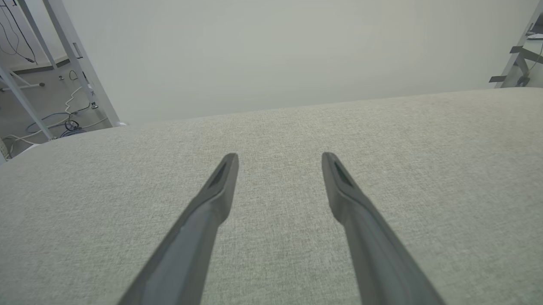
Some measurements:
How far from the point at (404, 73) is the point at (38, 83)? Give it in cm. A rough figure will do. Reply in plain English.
Straight-line distance, the point at (38, 83) to the point at (404, 73): 283 centimeters.
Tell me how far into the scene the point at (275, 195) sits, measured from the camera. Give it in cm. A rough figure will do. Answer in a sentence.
Measured from the camera, the point at (275, 195) is 19 centimeters away.
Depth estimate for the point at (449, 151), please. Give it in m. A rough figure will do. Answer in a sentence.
From the viewpoint of this photo, the point at (449, 151) is 0.23 meters away.
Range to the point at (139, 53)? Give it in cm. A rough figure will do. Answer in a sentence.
The distance from the camera to the point at (139, 53) is 48 centimeters.
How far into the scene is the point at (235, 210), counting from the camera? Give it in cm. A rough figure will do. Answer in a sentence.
The point at (235, 210) appears at a camera distance of 18 centimeters.
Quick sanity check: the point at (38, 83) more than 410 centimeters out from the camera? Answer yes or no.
no
